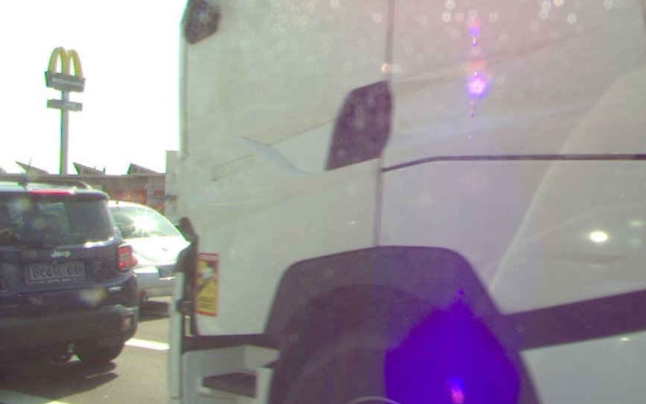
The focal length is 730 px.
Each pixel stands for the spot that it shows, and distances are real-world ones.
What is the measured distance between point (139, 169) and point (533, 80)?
45087 millimetres

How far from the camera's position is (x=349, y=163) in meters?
2.62

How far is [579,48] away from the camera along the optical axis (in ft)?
6.73

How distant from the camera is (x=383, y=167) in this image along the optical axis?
2.49 meters

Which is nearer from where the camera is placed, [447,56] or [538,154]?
[538,154]

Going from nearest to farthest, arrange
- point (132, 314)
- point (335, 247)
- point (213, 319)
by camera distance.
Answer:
point (335, 247) → point (132, 314) → point (213, 319)

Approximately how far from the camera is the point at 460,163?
91.0 inches

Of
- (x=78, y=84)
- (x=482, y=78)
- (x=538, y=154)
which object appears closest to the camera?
(x=538, y=154)

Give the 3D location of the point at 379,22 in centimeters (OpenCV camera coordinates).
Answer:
(19, -59, 252)

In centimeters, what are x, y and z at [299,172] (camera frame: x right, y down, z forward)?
(-8, -11, 278)

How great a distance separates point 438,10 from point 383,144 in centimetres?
47

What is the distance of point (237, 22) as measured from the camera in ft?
9.74

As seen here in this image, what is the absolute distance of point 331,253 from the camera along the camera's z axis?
263 centimetres

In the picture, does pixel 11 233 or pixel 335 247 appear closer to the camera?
pixel 335 247

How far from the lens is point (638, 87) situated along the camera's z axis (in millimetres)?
1923

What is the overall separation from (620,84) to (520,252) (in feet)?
1.84

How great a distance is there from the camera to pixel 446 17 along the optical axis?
2339 mm

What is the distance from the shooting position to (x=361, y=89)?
2554mm

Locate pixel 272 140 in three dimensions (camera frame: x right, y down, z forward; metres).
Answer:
(-0.18, -0.22, 2.89)

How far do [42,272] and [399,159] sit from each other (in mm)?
4562

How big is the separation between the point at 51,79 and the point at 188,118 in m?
59.8

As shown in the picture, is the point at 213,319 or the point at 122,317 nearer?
the point at 122,317

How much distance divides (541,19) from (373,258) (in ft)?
3.06
